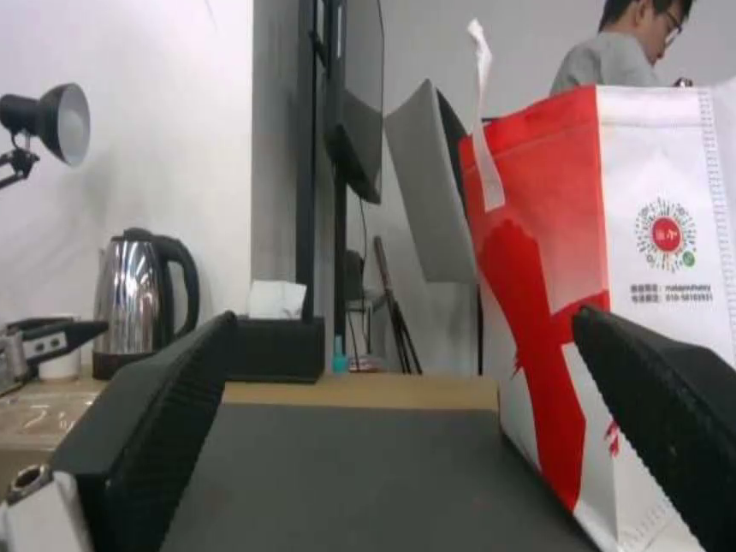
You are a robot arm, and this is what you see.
The z-distance from the camera to point (507, 75) is 126.3 inches.
The range from the camera to point (277, 128) is 43.9 inches.
The range from the camera to point (457, 226) is 73.1 inches.
The depth of point (289, 379) is 33.7 inches.
The depth of point (675, 293) is 12.4 inches.
Point (449, 293) is at a depth of 135.7 inches.
As the crow flies, point (507, 75) to point (289, 379) is 116.4 inches.
